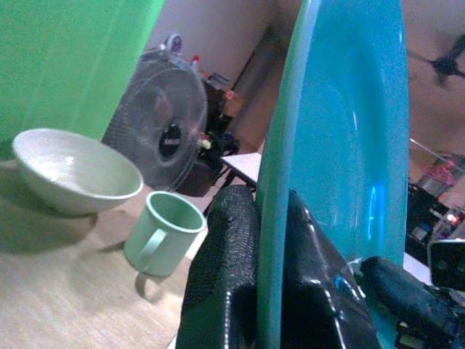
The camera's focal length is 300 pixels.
In the picture, would the white bowl at 73,168 be moved right or left to get to the pale green mug? right
Is the width of the pale green mug smaller than 1.2 in? no
To land on the pale green mug, should the white bowl at 73,168 move up or down on screen? down
